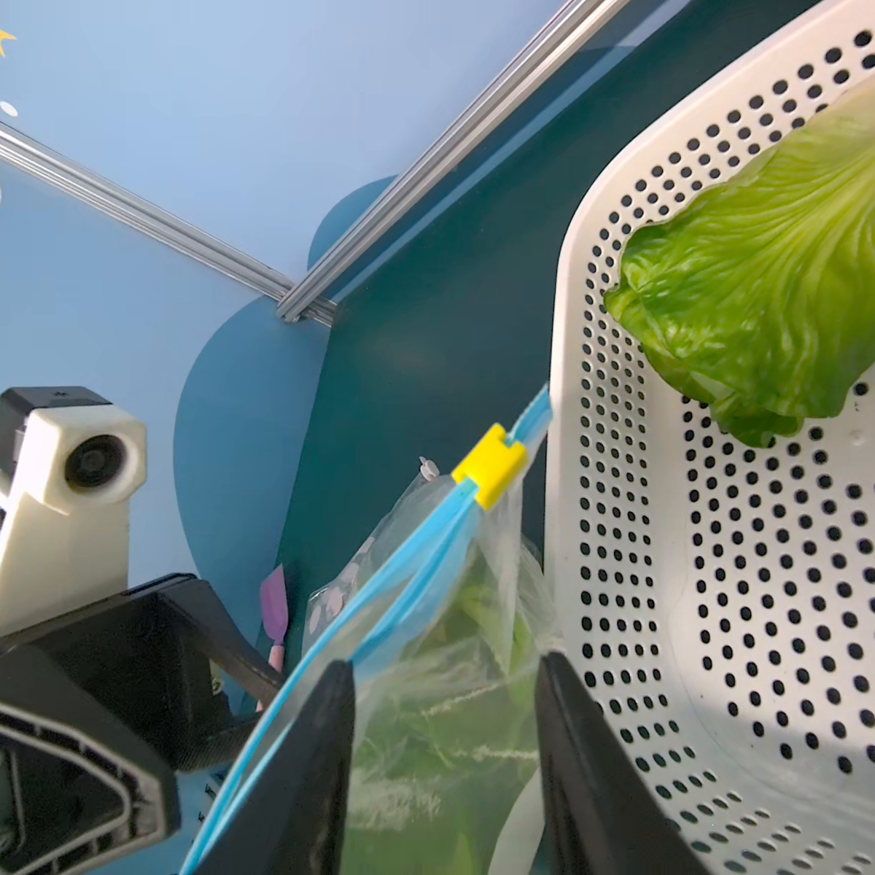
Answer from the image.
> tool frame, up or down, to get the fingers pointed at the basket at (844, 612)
down
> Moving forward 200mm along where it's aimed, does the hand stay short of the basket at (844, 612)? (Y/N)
N.
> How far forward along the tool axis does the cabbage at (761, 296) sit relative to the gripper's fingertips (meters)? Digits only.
0.142
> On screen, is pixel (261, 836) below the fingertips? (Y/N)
Y.
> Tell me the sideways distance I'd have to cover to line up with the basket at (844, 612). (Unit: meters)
right by 0.186
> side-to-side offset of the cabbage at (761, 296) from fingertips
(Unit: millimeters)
right by 133
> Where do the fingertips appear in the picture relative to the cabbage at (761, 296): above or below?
Below.
